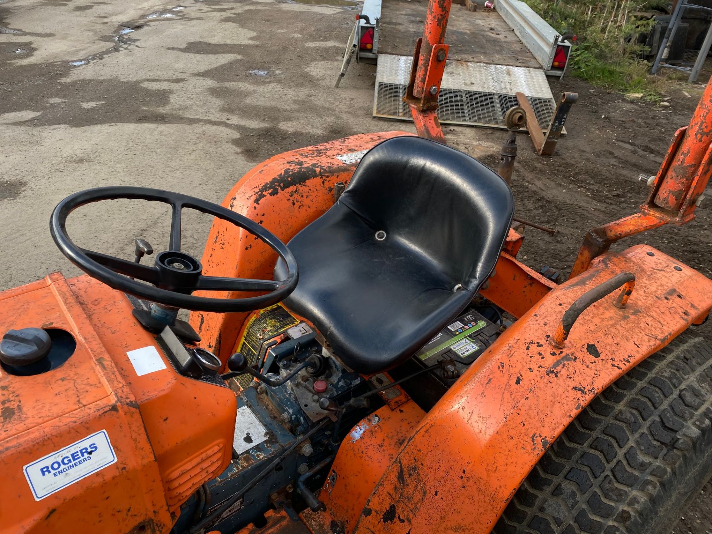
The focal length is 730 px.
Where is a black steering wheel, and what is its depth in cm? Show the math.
Pixel: (171, 260)
Opposite edges: (50, 224), (293, 288)
Size in the image = √((293 - 50)² + (288 - 224)²) = 251 px
Real size ≈ 38.5 cm
Depth = focal length × real size / size in the image = 730 × 38.5 / 251 = 112.0 cm
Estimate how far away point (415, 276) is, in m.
1.52
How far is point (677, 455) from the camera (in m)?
1.17
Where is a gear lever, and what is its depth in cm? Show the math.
Pixel: (244, 367)
Opposite edges: (227, 367), (320, 369)
Size in the image = √((320 - 227)² + (369 - 367)²) = 93 px
Real size ≈ 16.4 cm
Depth = focal length × real size / size in the image = 730 × 16.4 / 93 = 128.7 cm
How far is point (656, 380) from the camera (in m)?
1.25
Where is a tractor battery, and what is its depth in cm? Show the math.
Pixel: (445, 356)
Opposite edges: (409, 394), (487, 320)
Size in the image = √((487 - 409)² + (394 - 320)²) = 108 px
Real size ≈ 22.1 cm
Depth = focal length × real size / size in the image = 730 × 22.1 / 108 = 149.4 cm
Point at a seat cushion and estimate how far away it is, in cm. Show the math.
Pixel: (409, 256)
Opposite edges: (326, 339), (475, 160)
Size in the image = √((475 - 326)² + (339 - 160)²) = 233 px
Real size ≈ 47.9 cm
Depth = focal length × real size / size in the image = 730 × 47.9 / 233 = 150.1 cm
